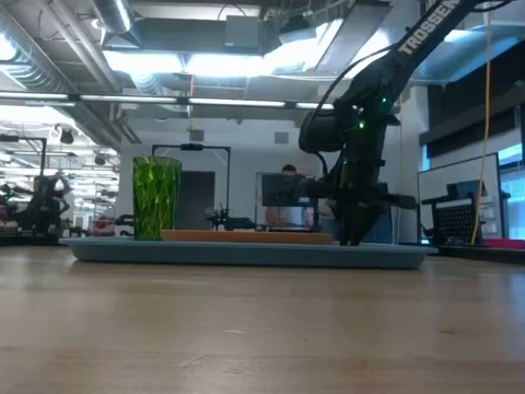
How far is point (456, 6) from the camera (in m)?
0.491
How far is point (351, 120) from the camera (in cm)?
55.9
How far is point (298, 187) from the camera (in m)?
0.574
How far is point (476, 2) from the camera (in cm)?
49.9
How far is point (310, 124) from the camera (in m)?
0.599
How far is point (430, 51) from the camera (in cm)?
53.2
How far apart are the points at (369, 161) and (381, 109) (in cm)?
9.3
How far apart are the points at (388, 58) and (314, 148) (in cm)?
17.2
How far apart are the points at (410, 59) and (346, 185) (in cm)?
20.3
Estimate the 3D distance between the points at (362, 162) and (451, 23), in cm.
22.5
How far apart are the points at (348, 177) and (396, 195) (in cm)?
8.1
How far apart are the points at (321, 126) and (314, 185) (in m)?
0.112
